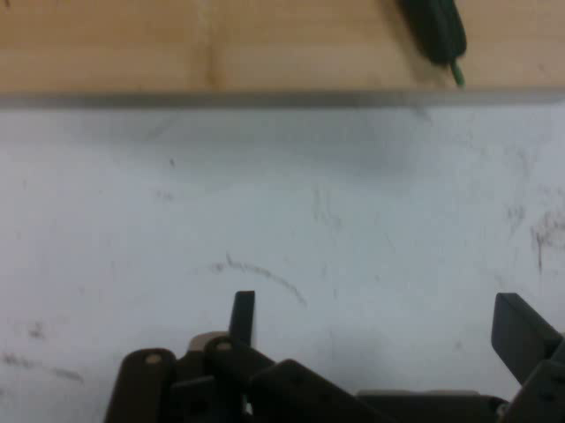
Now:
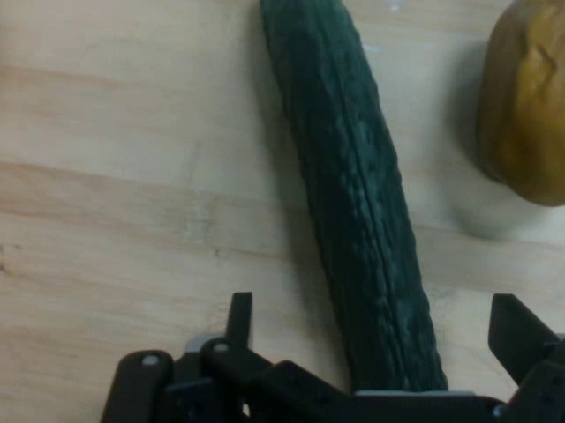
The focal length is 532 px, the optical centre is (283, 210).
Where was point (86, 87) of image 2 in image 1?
out of view
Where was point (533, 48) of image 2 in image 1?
out of view
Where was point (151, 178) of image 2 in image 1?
out of view
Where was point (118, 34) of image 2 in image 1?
out of view
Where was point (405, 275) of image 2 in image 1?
out of view
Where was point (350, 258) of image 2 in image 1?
out of view
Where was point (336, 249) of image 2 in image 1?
out of view
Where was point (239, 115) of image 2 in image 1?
out of view
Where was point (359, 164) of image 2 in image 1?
out of view
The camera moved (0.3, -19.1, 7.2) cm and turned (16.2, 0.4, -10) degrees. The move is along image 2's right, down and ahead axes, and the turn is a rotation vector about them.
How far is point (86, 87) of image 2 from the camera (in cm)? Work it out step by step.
Match in image 1: out of view, so can't triangulate
Depth by eye: about 24.7 cm
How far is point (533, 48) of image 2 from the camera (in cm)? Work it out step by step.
Match in image 1: out of view, so can't triangulate
Depth by eye: about 18.9 cm
